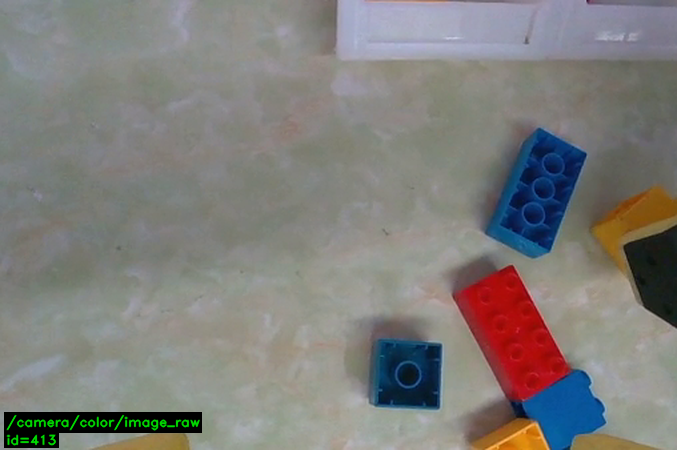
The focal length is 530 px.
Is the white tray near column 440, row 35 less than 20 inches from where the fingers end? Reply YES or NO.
YES.
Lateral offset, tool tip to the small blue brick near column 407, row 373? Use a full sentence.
Relative to the jaws, the side-to-side position of the small blue brick near column 407, row 373 is 0.5 inches right.
